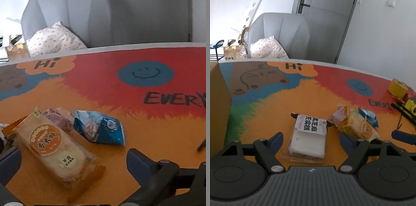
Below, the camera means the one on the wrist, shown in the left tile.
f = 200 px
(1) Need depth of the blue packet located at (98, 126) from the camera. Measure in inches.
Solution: Estimated at 7.9 inches.
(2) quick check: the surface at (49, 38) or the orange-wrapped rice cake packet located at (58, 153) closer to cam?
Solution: Should be the orange-wrapped rice cake packet located at (58, 153).
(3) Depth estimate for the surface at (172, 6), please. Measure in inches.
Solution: 62.5 inches from the camera.
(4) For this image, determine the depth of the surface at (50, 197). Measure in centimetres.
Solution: Its depth is about 16.8 centimetres.
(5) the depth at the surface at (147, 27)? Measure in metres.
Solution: Around 1.756 metres.
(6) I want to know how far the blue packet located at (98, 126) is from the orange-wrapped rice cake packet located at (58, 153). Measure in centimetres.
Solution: ~5.0 centimetres
